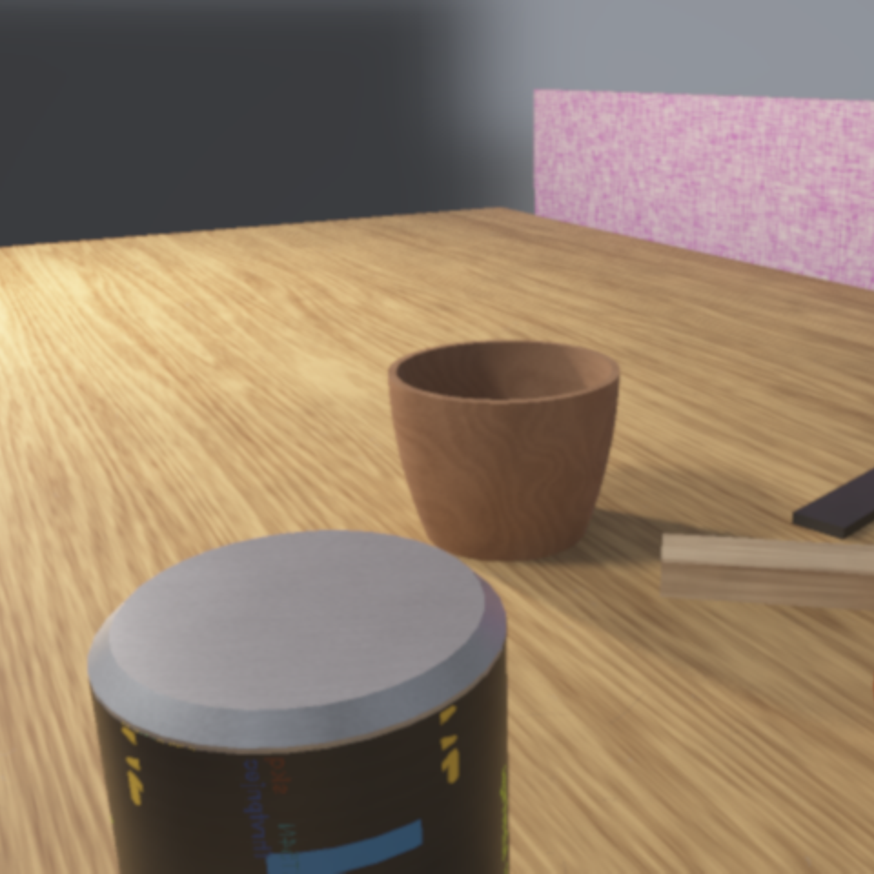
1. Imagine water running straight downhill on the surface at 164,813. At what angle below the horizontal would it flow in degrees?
90 deg.
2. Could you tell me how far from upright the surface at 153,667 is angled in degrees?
90 deg.
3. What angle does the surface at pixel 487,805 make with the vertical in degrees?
0 deg.
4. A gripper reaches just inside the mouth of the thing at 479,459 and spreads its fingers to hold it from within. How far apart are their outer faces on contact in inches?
3.7 in.
